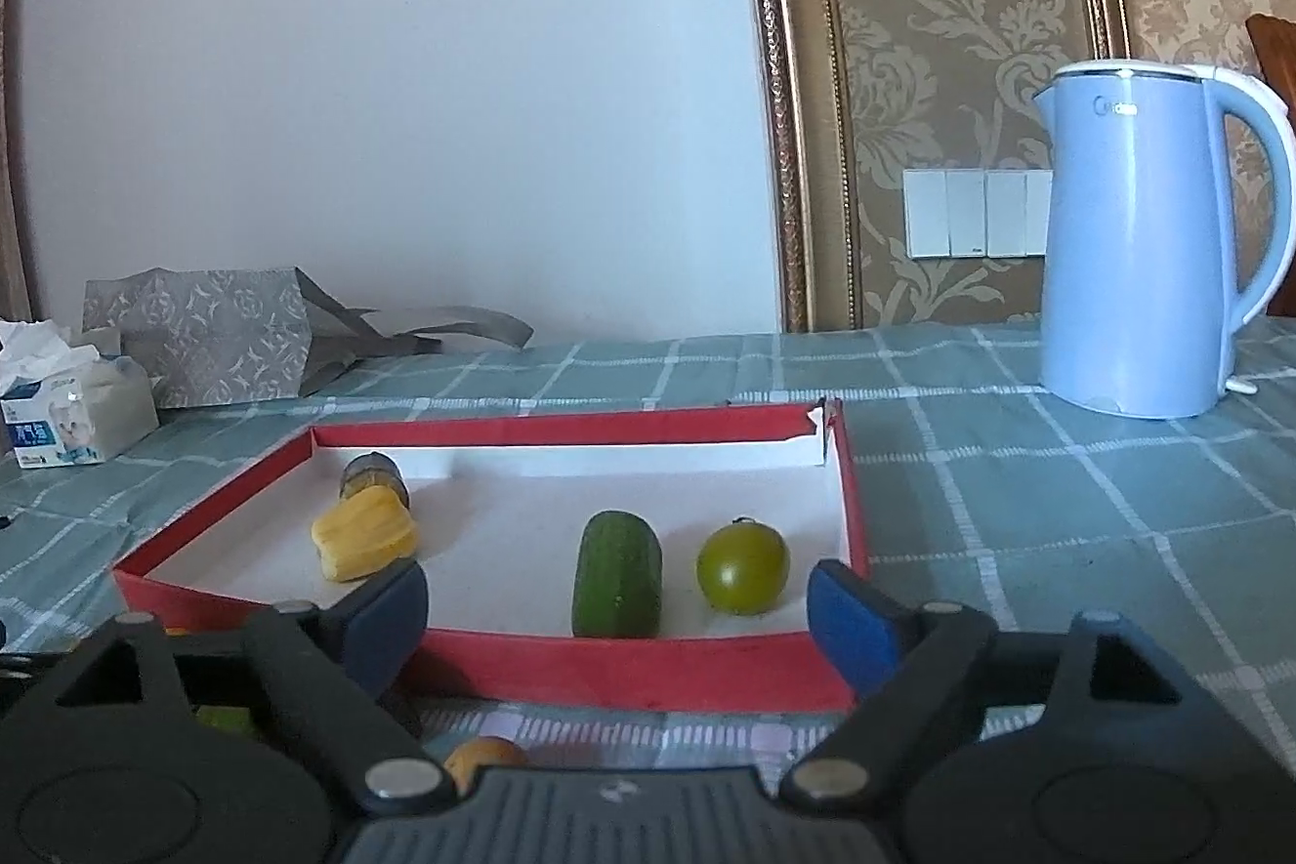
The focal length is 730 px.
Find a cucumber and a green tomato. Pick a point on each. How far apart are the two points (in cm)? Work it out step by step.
Cucumber: at (619, 551), depth ≈ 26.7 cm
Green tomato: at (744, 564), depth ≈ 25.1 cm
Difference across the image ≈ 4.4 cm
Depth difference = 26.7 − 25.1 = 1.6 cm
Straight-line distance = √(difference across the image² + depth difference²) = √(4.4² + 1.6²) = 4.7 cm
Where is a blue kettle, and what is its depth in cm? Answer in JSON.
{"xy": [1146, 308], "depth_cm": 37.7}
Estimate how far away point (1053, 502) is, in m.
0.315
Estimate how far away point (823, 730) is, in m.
0.206
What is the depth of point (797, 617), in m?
0.257
